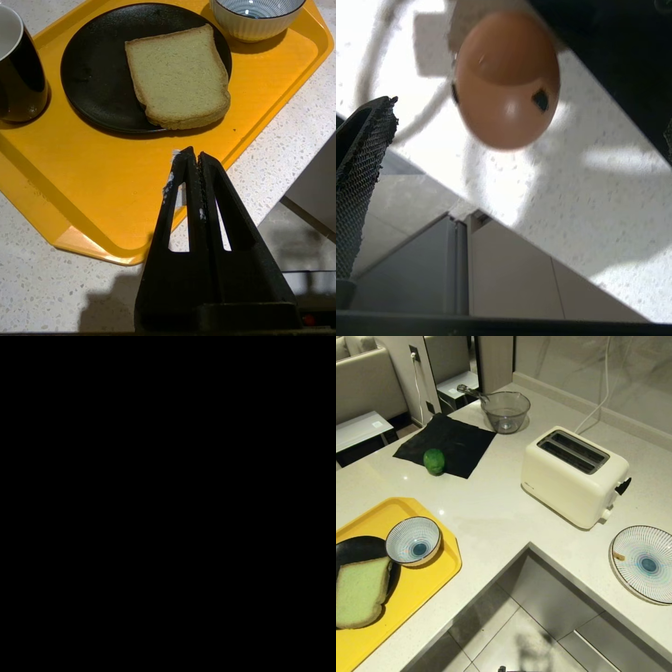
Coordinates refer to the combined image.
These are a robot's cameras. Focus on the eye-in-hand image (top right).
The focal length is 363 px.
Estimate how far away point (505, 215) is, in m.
0.230
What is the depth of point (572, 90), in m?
0.177
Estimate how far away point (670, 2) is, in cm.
14.6
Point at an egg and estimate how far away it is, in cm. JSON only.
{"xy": [507, 80], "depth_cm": 12.8}
